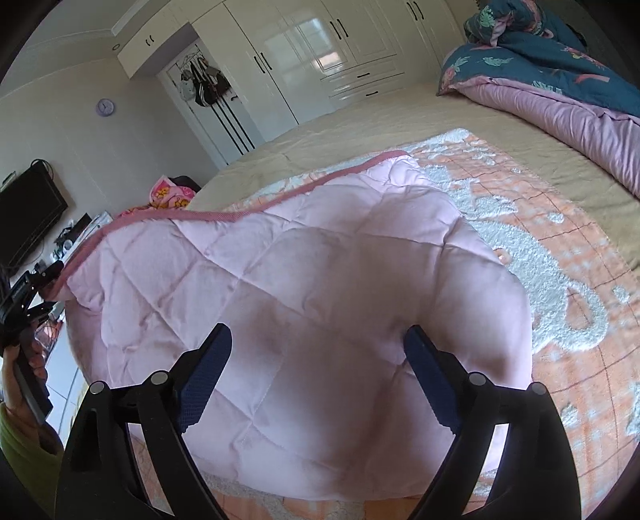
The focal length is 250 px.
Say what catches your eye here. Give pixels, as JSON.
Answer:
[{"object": "orange patterned blanket", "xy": [560, 256]}, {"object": "pink quilted garment", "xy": [304, 288]}]

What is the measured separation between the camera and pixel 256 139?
2773 mm

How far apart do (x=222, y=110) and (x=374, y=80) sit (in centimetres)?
187.9

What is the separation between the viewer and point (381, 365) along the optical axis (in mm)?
113

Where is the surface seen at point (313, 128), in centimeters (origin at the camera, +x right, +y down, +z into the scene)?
(-2.3, -68.5, 112.0)

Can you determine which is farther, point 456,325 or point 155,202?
point 155,202

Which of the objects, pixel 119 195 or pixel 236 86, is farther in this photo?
pixel 236 86

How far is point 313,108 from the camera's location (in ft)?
6.78

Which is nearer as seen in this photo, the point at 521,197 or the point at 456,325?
the point at 456,325

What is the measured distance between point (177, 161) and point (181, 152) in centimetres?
17.3

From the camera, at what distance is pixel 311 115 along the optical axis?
211.8 centimetres

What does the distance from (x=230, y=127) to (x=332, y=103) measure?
1439mm

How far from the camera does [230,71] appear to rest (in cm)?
177.5

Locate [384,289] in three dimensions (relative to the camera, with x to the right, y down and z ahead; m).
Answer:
(0.038, 0.015, 0.137)

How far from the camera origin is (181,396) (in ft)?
0.20

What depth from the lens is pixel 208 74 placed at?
6.818 feet

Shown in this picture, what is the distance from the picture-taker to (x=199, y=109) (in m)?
2.46

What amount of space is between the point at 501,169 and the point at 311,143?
0.74m
